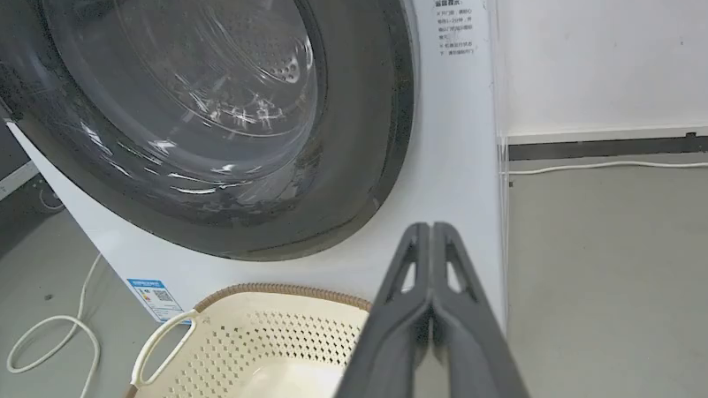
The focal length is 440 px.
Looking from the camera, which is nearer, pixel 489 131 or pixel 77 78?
pixel 489 131

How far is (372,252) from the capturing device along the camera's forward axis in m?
0.553

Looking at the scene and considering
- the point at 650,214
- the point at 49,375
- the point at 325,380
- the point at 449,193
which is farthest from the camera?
the point at 49,375

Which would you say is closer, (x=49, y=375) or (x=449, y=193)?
(x=449, y=193)

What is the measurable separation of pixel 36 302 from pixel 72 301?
102mm

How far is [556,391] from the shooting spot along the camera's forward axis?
0.547 m

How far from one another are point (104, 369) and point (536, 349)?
730 mm

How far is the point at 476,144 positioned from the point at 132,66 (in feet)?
1.336

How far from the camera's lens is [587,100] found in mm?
863

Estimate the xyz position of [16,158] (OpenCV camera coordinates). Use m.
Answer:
(-0.864, -0.104, 1.229)

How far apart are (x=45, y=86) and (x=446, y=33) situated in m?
0.444

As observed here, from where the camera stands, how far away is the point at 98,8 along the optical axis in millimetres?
500

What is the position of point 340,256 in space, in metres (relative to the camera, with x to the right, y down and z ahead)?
(-0.016, 0.075, 0.574)

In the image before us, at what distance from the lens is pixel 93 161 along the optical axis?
0.559 meters

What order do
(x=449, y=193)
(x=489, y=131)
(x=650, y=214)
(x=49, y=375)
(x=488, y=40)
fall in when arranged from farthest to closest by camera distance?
(x=49, y=375) > (x=650, y=214) > (x=449, y=193) > (x=489, y=131) > (x=488, y=40)

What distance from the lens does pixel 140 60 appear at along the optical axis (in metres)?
0.534

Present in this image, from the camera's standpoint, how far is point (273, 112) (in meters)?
0.507

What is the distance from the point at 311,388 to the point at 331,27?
51.2 cm

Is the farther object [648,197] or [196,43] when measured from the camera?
[648,197]

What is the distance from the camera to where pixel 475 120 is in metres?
0.403

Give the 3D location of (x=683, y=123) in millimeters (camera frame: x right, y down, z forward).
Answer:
(691, -161, 820)

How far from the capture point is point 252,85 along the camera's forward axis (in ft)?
1.653

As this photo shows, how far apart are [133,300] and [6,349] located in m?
0.250
